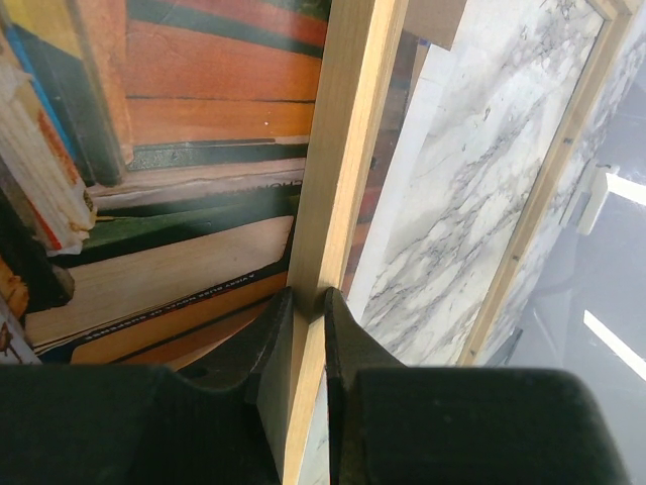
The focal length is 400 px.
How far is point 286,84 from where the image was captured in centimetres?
11.1

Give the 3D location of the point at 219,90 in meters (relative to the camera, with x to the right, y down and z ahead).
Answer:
(-0.026, -0.039, 0.097)

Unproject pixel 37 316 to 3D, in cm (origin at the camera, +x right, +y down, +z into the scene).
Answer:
(-6.5, 1.6, 8.9)

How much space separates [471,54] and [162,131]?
0.153 metres

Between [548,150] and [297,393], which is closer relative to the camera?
[297,393]

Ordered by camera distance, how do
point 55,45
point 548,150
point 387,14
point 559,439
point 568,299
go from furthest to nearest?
point 568,299 > point 548,150 > point 387,14 > point 55,45 > point 559,439

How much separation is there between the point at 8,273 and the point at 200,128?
0.170ft

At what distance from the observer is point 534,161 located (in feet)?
1.122

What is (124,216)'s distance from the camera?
0.093 m

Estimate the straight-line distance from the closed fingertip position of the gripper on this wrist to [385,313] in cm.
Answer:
10.6

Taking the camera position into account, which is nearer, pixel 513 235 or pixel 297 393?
pixel 297 393

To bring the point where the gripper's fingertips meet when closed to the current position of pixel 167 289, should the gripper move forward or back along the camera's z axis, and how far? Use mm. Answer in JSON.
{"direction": "back", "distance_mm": 37}

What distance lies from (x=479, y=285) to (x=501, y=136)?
0.583 feet

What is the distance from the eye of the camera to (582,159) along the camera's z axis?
0.495 m

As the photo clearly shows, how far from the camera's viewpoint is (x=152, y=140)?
9.1cm

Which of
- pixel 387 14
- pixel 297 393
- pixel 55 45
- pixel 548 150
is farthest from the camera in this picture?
pixel 548 150

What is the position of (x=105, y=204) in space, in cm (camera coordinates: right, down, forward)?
(-5.0, -1.0, 8.9)

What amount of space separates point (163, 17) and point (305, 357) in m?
0.119

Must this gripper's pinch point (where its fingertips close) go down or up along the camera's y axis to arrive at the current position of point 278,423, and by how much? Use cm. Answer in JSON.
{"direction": "down", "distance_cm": 2.5}

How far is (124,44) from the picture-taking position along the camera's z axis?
0.078 meters

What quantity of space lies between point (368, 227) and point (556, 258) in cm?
63.4

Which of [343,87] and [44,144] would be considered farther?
[343,87]

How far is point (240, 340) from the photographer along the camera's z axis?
95 millimetres

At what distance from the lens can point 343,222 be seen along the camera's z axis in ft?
0.446

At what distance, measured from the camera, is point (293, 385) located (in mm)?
160

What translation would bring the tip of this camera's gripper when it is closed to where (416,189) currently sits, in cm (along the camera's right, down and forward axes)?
(5.3, -4.8, 5.2)

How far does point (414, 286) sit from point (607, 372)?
61.5 centimetres
